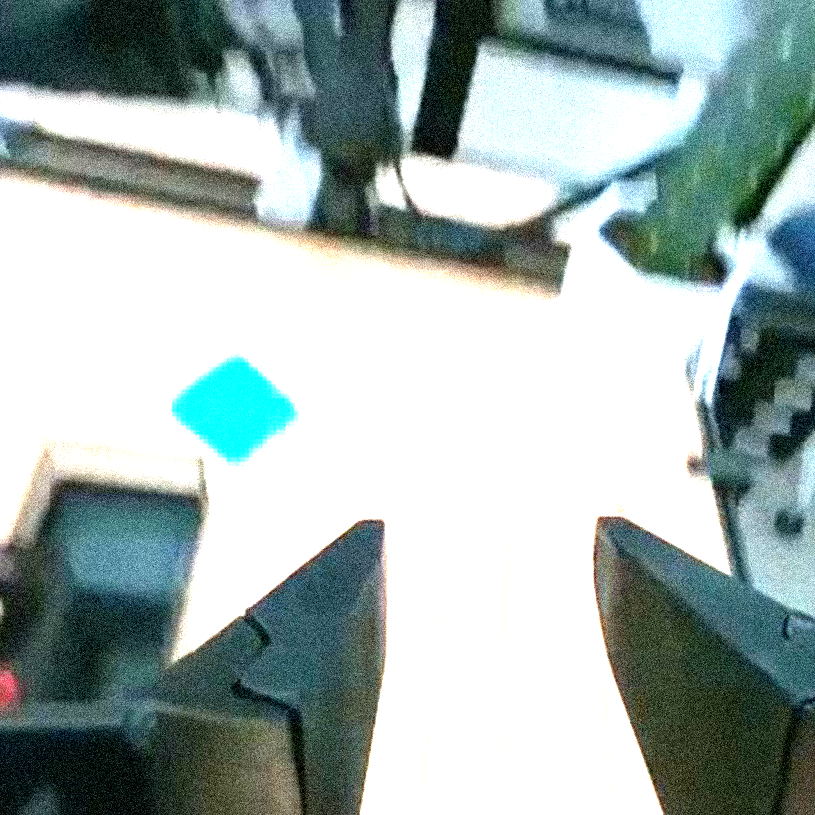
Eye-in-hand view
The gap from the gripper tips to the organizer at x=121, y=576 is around 42.5cm.
